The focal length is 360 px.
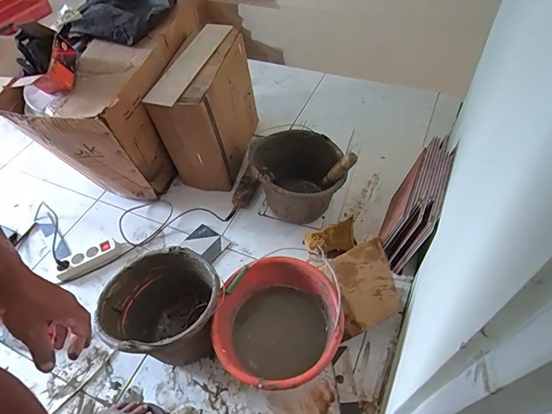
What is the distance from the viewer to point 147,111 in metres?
1.05

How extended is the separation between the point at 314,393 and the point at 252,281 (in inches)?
12.01

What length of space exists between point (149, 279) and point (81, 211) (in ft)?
1.95

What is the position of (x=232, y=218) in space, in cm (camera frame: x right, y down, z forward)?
(-14.3, 3.8, 118.5)

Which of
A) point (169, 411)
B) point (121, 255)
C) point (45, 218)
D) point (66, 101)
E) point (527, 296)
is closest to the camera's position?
point (527, 296)

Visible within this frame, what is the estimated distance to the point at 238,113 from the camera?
1.24 meters

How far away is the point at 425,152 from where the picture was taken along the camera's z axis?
3.294 feet

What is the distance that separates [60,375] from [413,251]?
0.96 m

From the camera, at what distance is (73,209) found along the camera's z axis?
1.37 m

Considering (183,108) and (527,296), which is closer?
(527,296)

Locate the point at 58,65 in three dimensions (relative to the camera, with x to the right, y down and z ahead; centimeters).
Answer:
(-57.1, -37.1, 94.0)

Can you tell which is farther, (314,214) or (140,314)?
(314,214)

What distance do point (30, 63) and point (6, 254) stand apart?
684 millimetres

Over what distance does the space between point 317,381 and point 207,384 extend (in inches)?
10.68

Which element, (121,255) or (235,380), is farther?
(121,255)

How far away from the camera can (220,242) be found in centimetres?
114.8

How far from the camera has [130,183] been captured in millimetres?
1149

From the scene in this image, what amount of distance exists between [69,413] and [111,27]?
1.04 metres

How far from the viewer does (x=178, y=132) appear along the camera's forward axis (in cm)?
106.0

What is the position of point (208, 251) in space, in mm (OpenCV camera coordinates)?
(-211, 139, 1126)

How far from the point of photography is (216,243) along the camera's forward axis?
1.14m

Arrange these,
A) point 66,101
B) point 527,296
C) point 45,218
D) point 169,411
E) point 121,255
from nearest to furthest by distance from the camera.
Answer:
point 527,296 < point 169,411 < point 66,101 < point 121,255 < point 45,218

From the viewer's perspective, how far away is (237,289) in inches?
33.30
